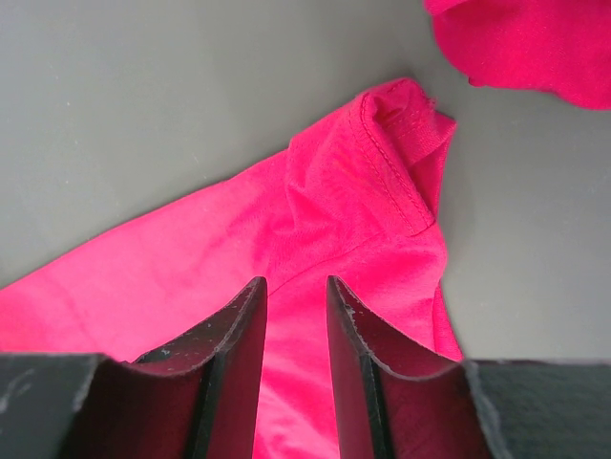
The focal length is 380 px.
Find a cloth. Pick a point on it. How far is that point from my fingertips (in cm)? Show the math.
Where the fingertips would meet: at (296, 283), depth ≈ 14.9 cm
Cloth: at (342, 205), depth ≈ 18.2 cm
Forward = object depth - fingertip depth = 18.2 - 14.9 = 3.3 cm
Right of the fingertips ≈ 2.2 cm
Down from the fingertips ≈ -3.3 cm
Distance = √(forward² + right² + down²) = √(3.3² + 2.2² + (-3.3)²) = 5.2 cm
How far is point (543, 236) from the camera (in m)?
0.17
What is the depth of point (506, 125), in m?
0.16
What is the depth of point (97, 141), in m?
0.27
